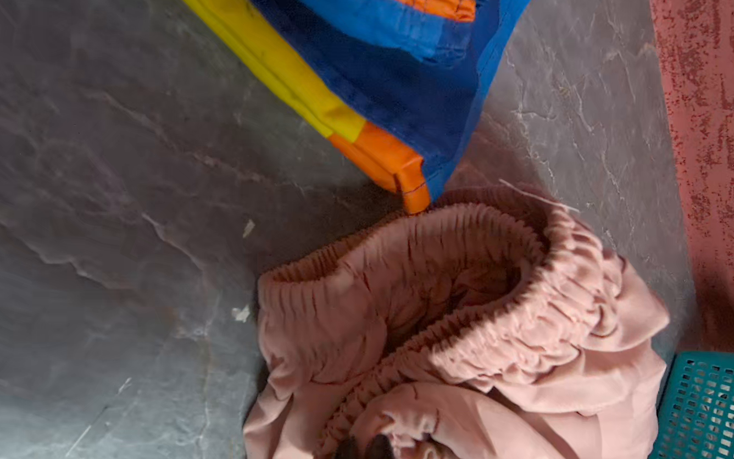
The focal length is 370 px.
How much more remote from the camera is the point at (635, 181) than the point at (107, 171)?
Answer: roughly 10.2 in
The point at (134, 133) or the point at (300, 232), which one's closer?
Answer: the point at (134, 133)
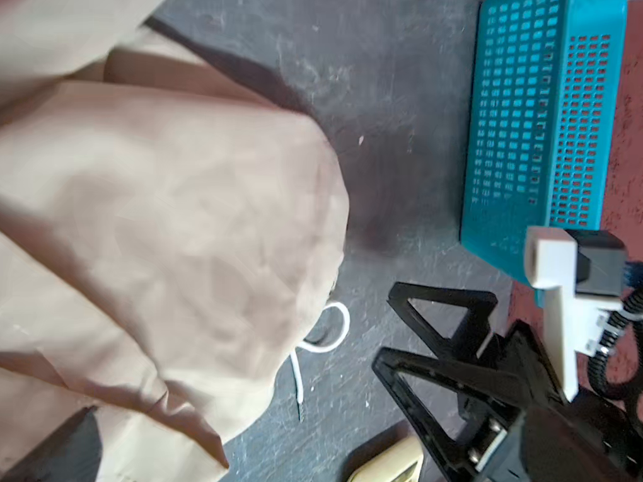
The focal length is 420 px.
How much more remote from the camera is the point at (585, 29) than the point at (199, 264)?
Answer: roughly 13.9 in
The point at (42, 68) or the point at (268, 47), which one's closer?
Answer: the point at (42, 68)
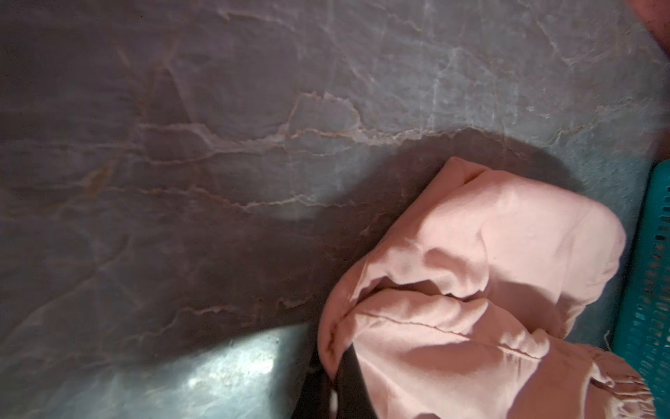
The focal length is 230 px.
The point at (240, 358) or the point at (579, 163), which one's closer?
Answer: the point at (240, 358)
